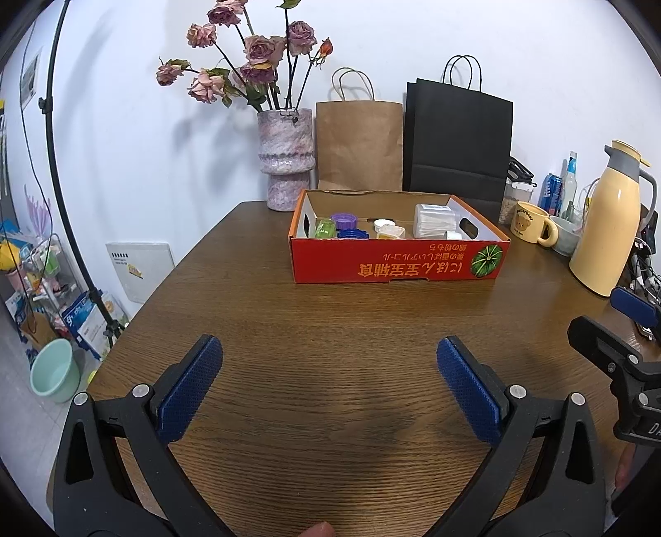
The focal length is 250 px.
- What's the z-distance of the purple lid @ (345,218) from the camera? Measure in centimetres. Number only.
= 49.3
- Depth check: which is nearer the camera, the surface at (256,187) or the red box @ (397,258)?
= red box @ (397,258)
- Looking at this photo, is the surface at (301,224) or the surface at (295,331) farther from where the picture was taken?
= surface at (301,224)
- Length of the straight line joining the surface at (256,187) and the purple lid @ (345,218)? Measure in centimetres. Number only.
= 31.4
- What's the distance to the surface at (328,332) from the camera position? Measure in centimetres. Number only.
= 27.1
- what's the real distance the red box @ (397,258) to the surface at (157,135)
Measure in centimetres. Number only.
= 77.6
